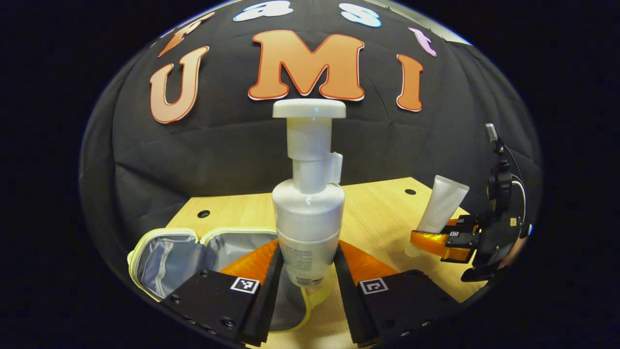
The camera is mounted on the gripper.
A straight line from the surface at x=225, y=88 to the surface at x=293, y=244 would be 51.5 cm long.
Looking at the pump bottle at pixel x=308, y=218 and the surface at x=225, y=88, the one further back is the surface at x=225, y=88.
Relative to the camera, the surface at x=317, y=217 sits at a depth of 8.2 cm.
